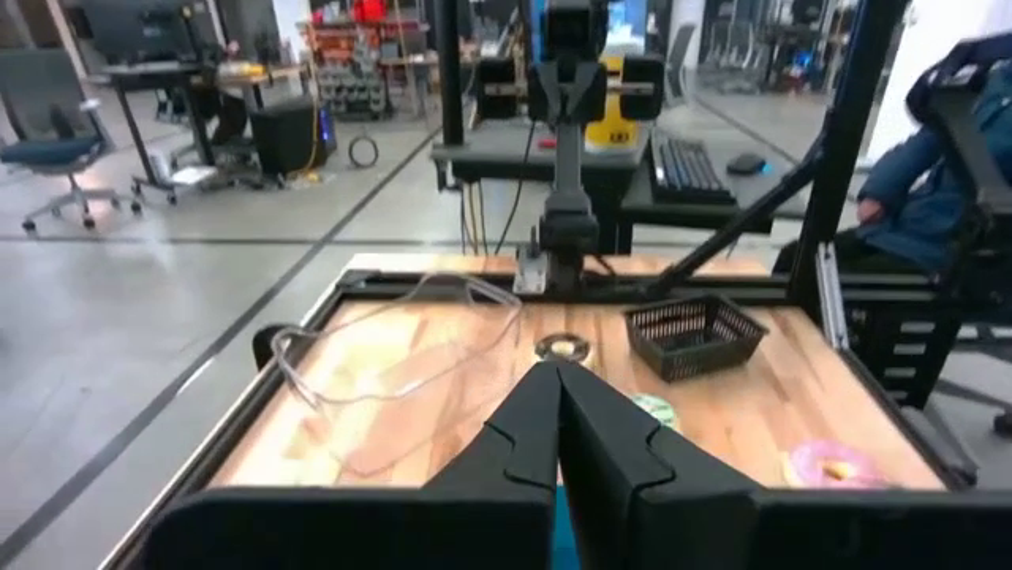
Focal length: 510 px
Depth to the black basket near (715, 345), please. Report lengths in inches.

24.3 inches

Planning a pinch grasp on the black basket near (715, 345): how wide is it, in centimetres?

16.1 centimetres

